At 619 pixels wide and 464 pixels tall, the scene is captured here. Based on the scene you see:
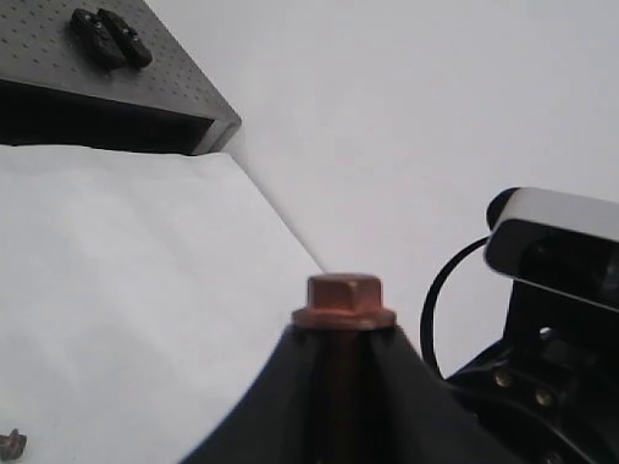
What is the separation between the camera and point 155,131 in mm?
861

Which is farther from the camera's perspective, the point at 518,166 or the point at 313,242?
the point at 313,242

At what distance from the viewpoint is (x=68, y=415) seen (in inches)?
18.70

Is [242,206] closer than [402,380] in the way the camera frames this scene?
No

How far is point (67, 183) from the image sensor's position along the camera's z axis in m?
0.666

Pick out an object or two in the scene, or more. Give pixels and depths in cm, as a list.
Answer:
- copper bolt [346,300]: 10.9 cm

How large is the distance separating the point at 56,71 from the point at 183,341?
348 mm

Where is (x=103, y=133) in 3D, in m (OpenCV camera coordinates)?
(-0.267, -0.128, 0.794)

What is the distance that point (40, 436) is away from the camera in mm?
448

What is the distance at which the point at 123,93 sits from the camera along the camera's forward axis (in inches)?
30.67

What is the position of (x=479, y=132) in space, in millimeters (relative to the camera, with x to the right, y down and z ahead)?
(227, -133, 795)

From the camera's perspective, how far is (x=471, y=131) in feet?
2.623

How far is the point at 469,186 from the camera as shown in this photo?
0.809m

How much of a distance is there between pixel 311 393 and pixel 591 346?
14.8 centimetres

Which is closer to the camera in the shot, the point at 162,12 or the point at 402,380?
the point at 402,380

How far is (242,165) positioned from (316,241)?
7.26 inches

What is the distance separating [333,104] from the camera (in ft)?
2.956

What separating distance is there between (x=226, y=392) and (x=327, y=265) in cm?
35.7
